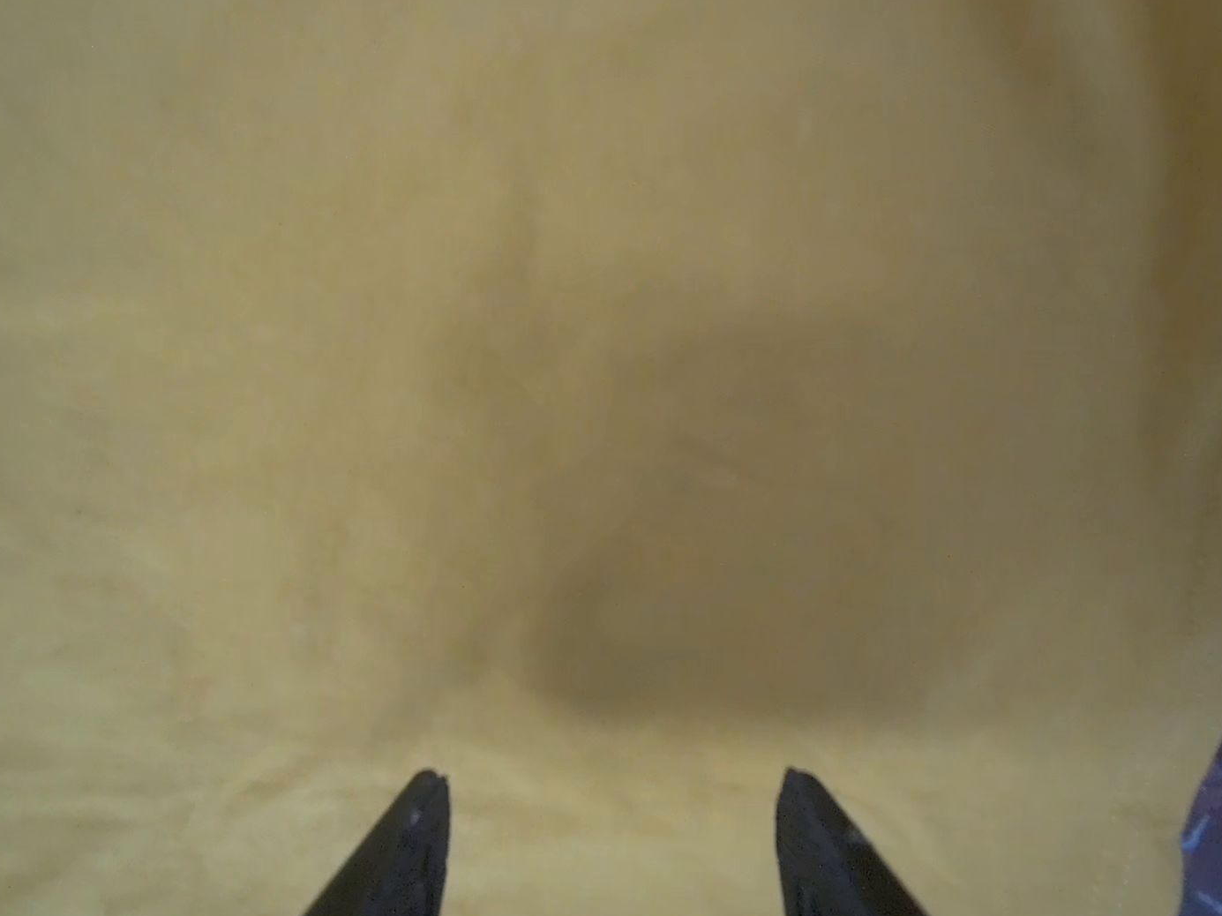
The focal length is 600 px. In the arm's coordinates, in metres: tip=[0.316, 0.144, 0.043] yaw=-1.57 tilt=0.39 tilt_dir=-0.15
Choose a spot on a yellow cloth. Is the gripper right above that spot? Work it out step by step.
Yellow cloth: pixel (607, 372)
Going straight down, the gripper lands at: (589, 693)
Offset right in the picture ~ 0.003 m
Offset up in the picture ~ 0.065 m
Picture right, in the arm's axes = (cos(yaw), sin(yaw)) = (cos(-1.57), sin(-1.57)) = (0.001, -1.000)
Picture up, in the arm's axes = (-sin(yaw), cos(yaw)) = (1.000, 0.001)
Move = offset right * picture right + offset up * picture up = 0.003 * (0.001, -1.000) + 0.065 * (1.000, 0.001) = (0.065, -0.003) m
Goal = tip + move = (0.316, 0.144) + (0.065, -0.003) = (0.381, 0.141) m
Distance to move = sqrt(0.065**2 + (-0.003)**2) = 0.065 m
Lined up (within 0.02 m)? 0.065 >= 0.02, so no
